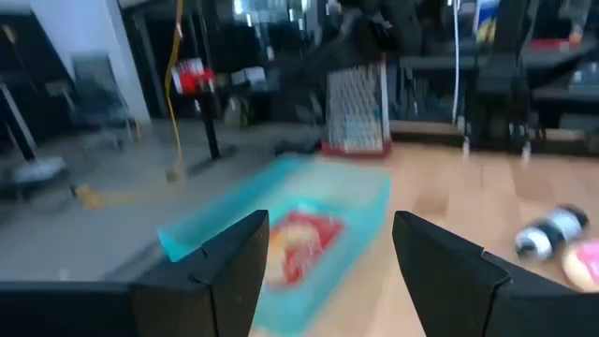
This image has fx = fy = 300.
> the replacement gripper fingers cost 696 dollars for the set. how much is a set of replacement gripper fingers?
696 dollars
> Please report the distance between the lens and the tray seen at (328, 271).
305 mm
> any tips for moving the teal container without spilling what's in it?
keep it level and move it slowly so the stuff inside doesn't slide out.
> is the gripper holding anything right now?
no, its fingers are open and there's nothing gripped between them.
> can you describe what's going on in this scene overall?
an open black gripper is over a wooden table in a blurry room that looks like a lab or workshop. there's a teal container with something red and pale in it, a small black and white item off to the right, and dark equipment in the background.
